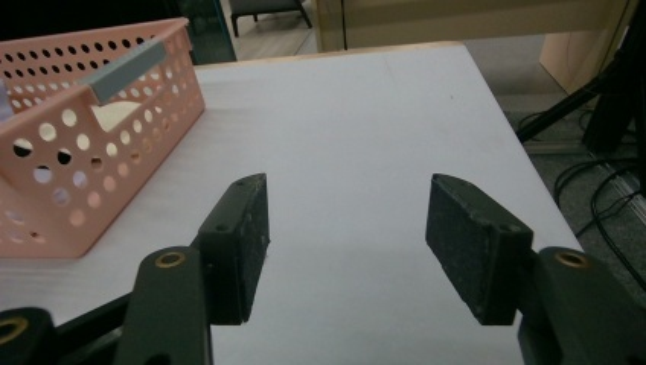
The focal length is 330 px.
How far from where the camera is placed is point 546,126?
118.6 centimetres

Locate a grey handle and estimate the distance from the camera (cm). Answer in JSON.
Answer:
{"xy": [125, 70], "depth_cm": 20.6}

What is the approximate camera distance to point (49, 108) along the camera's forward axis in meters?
0.164

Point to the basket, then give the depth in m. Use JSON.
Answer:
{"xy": [84, 175], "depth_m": 0.192}

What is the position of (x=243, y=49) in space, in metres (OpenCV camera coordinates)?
(-0.671, -1.125, 2.795)

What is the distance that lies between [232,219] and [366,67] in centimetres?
31.8

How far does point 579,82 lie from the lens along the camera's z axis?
1429 mm

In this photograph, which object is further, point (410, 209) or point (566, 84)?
point (566, 84)

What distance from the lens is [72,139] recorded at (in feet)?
0.594

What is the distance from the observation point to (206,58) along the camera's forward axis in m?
1.692

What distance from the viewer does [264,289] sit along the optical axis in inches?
6.25

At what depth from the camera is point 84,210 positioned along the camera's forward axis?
7.55 inches

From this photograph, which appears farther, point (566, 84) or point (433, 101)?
point (566, 84)

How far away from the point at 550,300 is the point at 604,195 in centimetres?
128.2

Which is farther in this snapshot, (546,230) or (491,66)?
(491,66)

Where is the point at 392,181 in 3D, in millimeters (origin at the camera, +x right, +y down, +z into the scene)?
(44, 0, 207)

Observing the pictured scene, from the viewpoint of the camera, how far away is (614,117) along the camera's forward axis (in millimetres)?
1086

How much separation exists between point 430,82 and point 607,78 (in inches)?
42.86

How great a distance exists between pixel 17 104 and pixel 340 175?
1.252 ft
